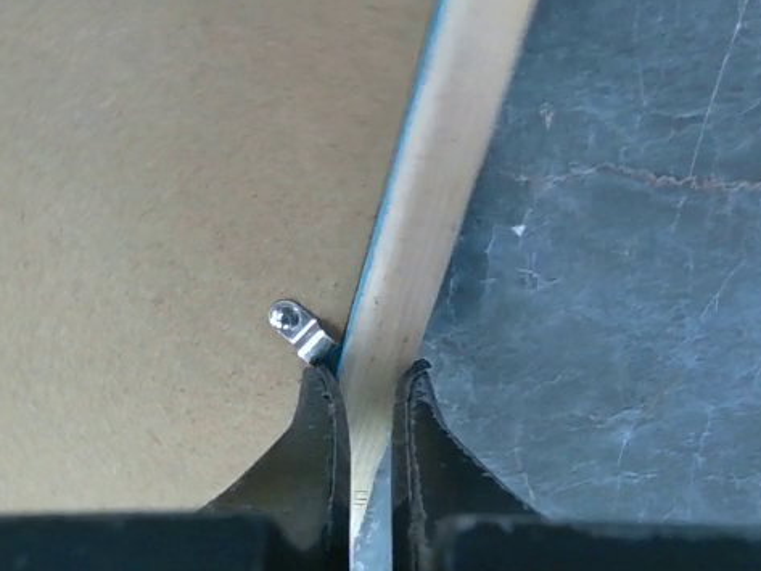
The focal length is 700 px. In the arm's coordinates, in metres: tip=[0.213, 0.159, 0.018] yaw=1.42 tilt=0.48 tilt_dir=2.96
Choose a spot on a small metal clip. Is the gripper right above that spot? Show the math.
Small metal clip: pixel (293, 320)
Where the gripper would land: (375, 357)
Gap right in the image ~ -0.018 m
Gap up in the image ~ 0.010 m
Image right, in the arm's axes = (cos(yaw), sin(yaw)) = (cos(1.42), sin(1.42)) = (0.150, 0.989)
Image up, in the arm's axes = (-sin(yaw), cos(yaw)) = (-0.989, 0.150)
Move = gap right * image right + gap up * image up = -0.018 * (0.150, 0.989) + 0.010 * (-0.989, 0.150) = (-0.013, -0.016) m
Target = tip + move = (0.213, 0.159) + (-0.013, -0.016) = (0.200, 0.143) m
Distance to move = sqrt((-0.013)**2 + (-0.016)**2) = 0.021 m
Lined up (within 0.02 m)? 0.021 >= 0.02, so no
